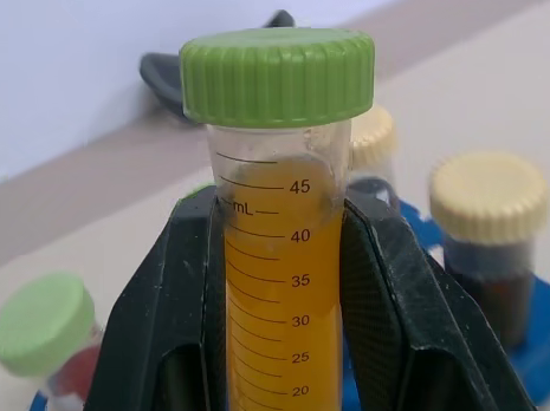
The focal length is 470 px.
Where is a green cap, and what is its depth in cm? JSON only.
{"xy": [289, 77], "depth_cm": 6.8}
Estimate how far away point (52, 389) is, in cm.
16.1
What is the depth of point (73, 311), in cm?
16.1
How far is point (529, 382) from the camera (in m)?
0.194
